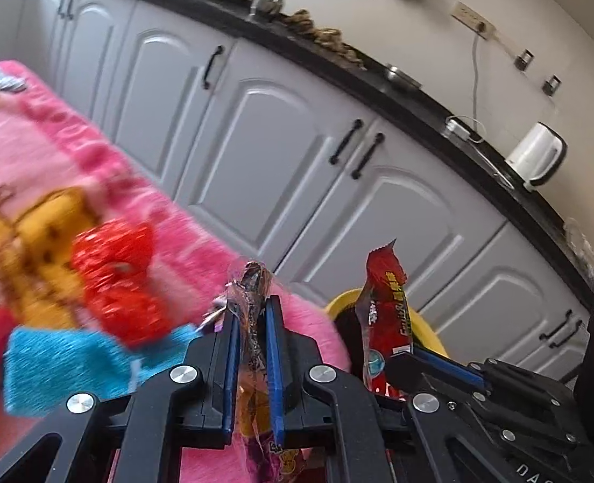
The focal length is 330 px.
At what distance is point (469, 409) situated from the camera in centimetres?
12.1

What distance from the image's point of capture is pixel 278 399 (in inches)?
2.92

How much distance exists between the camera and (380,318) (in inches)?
6.01

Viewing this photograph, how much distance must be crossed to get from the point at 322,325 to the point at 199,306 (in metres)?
0.131

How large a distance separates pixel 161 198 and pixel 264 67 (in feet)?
1.743

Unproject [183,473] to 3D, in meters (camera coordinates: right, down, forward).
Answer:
(-0.072, 0.163, 0.180)

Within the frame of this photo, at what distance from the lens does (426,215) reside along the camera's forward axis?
75.6cm

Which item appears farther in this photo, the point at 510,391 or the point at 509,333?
the point at 509,333

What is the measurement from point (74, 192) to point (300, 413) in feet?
1.068

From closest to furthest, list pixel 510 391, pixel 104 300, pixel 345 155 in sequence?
pixel 510 391, pixel 104 300, pixel 345 155

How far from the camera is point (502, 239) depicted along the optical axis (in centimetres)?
70.1

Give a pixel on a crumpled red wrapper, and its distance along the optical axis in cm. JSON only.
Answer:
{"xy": [120, 284], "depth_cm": 22.0}

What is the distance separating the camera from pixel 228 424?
0.066 meters

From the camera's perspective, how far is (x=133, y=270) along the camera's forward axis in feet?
0.776

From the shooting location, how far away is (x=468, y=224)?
2.372 ft

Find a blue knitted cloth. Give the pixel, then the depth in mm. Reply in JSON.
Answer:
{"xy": [61, 370], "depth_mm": 158}

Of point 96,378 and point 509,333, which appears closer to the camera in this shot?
point 96,378

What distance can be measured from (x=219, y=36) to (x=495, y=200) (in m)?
0.784

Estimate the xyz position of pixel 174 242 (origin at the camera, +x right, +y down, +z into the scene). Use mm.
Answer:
(-127, 1, 329)
